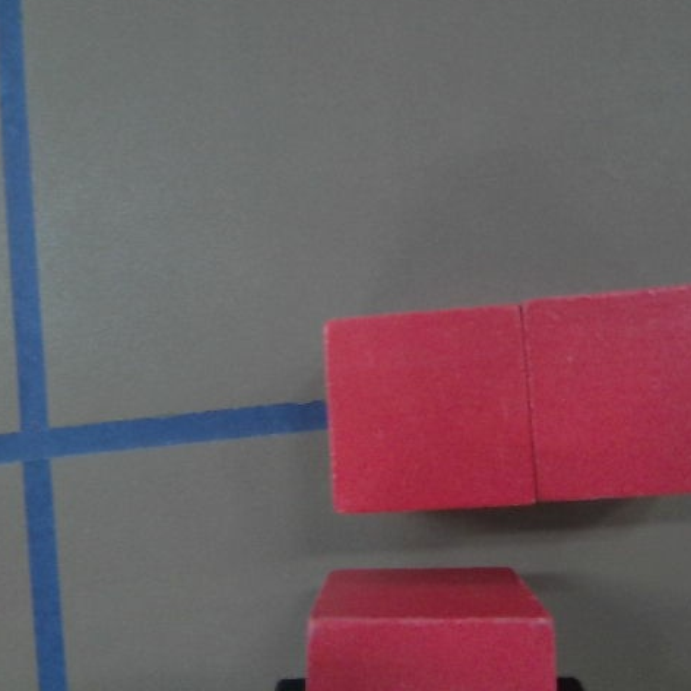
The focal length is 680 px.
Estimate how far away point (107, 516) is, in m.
0.23
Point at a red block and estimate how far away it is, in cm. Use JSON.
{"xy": [387, 628], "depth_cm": 14.1}
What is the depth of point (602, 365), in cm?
16.8
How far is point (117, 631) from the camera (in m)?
0.22
